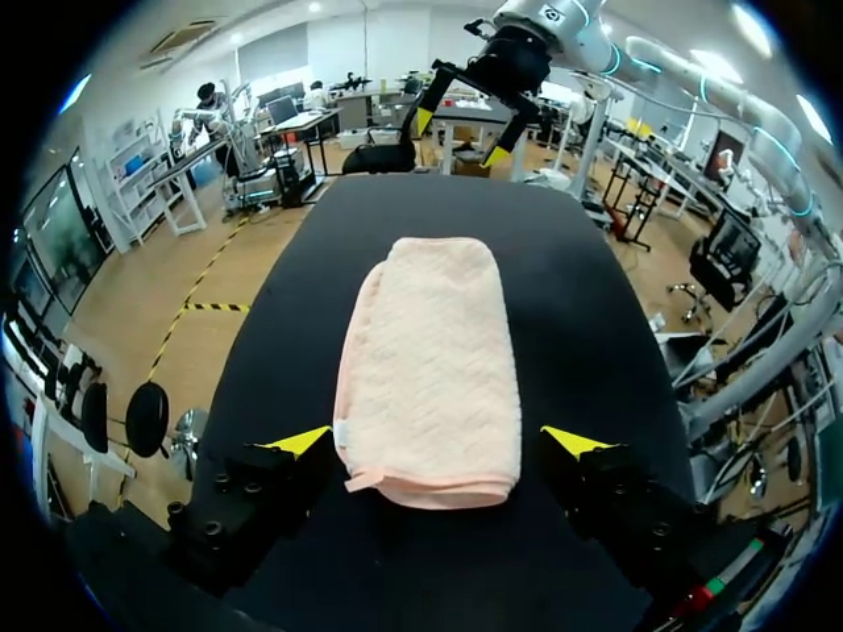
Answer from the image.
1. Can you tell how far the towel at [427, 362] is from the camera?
0.311 meters
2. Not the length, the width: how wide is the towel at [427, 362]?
0.208 meters
